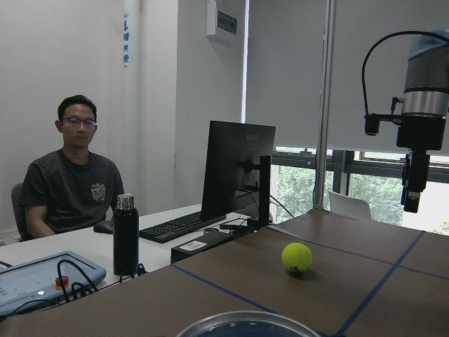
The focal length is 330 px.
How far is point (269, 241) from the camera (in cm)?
94.7
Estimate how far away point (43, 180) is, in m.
1.499
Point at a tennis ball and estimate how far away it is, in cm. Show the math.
Location: (297, 254)
Endpoints: (281, 257), (311, 257)
Size in the image = 311 − 281 = 30 px
Actual size ≈ 6.8 cm
Depth = focal length × actual size / size in the image = 330 × 6.8 / 30 = 74.8 cm
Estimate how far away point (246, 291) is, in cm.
65.5
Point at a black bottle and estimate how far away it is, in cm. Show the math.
Location: (125, 213)
Endpoints: (125, 194), (125, 274)
Size in the image = 274 − 194 = 80 px
Actual size ≈ 22.9 cm
Depth = focal length × actual size / size in the image = 330 × 22.9 / 80 = 94.5 cm
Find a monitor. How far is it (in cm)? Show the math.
Location: (237, 145)
Endpoints: (235, 211), (241, 123)
Size in the image = √((241 − 235)² + (211 − 123)²) = 88 px
Actual size ≈ 31.5 cm
Depth = focal length × actual size / size in the image = 330 × 31.5 / 88 = 118.1 cm
